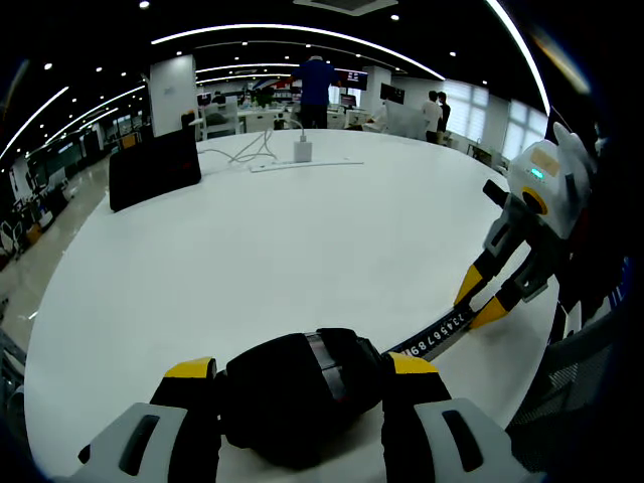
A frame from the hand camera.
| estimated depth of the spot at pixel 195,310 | 173 millimeters |
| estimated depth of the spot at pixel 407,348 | 139 millimeters |
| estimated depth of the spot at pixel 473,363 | 136 millimeters |
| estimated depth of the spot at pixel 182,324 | 160 millimeters |
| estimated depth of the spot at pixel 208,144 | 702 millimeters |
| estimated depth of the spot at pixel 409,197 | 379 millimeters |
